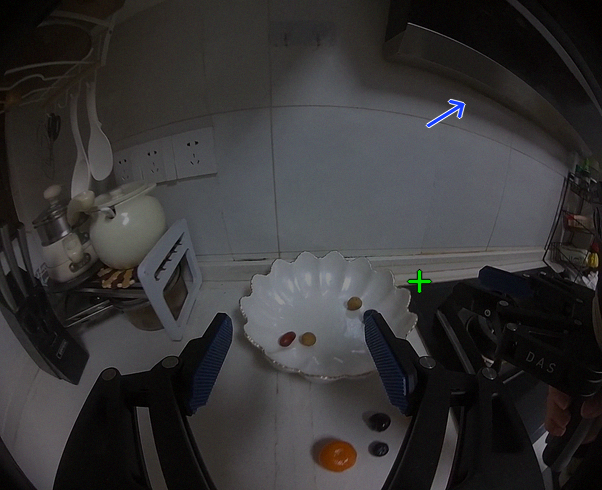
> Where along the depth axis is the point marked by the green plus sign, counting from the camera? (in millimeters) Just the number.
496
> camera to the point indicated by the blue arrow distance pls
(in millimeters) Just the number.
313
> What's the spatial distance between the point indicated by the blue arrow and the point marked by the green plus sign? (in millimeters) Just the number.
423
